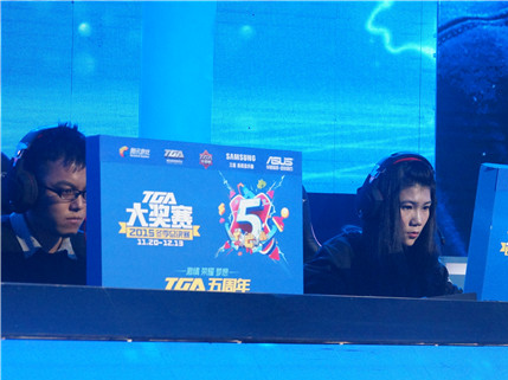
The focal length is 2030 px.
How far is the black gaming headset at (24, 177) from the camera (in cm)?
485.0
